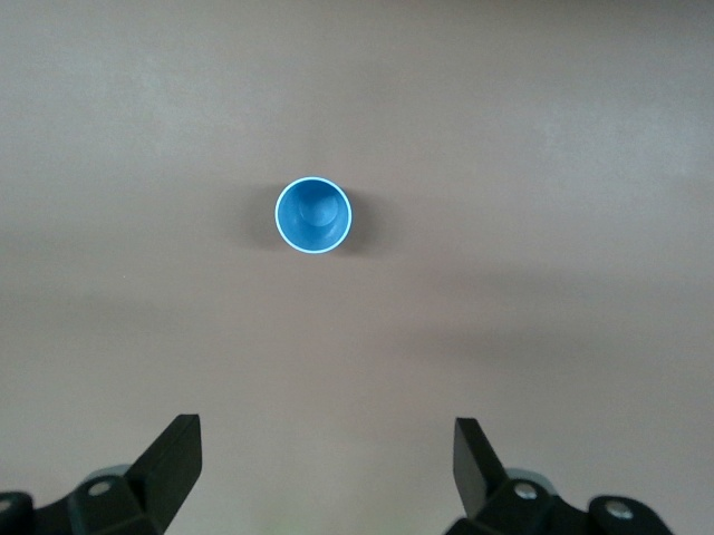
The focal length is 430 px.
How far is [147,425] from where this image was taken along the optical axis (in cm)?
60.9

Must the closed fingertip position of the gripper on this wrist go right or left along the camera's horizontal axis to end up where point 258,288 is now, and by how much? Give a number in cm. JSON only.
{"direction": "left", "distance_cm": 12.3}

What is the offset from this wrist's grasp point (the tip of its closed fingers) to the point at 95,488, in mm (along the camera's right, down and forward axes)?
(-53, -7, -61)

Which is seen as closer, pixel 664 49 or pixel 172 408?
pixel 664 49

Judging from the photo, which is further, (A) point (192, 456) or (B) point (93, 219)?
(B) point (93, 219)

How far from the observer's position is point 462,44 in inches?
19.85

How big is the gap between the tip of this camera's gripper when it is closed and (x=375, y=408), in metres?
0.466

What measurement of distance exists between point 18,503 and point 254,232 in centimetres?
46.4

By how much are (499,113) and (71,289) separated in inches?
23.27

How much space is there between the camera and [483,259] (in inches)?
22.17

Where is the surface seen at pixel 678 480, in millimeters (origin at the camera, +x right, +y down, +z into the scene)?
(475, 316, 638)

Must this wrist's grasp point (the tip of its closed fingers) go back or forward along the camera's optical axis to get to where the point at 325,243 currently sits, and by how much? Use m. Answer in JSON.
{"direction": "forward", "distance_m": 0.311}

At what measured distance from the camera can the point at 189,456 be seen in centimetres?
14.1

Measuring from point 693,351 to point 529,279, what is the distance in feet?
0.857

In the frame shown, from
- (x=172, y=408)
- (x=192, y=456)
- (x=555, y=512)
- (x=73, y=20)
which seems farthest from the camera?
(x=172, y=408)

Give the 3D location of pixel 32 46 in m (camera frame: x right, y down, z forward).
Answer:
(-0.380, -0.259, 0.498)

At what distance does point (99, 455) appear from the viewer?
2.030 ft

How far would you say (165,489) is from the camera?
123 mm

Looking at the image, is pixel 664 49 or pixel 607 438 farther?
pixel 607 438

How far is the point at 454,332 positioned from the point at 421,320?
0.162 ft

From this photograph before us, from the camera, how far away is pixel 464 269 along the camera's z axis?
1.855ft

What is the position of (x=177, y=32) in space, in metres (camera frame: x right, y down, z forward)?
(-0.211, -0.275, 0.497)

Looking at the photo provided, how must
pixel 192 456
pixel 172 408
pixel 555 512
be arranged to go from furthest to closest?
pixel 172 408
pixel 192 456
pixel 555 512

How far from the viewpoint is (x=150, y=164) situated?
1.738ft

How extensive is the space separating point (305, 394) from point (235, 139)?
349 millimetres

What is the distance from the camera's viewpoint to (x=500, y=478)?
113 mm

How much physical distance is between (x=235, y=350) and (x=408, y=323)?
237 mm
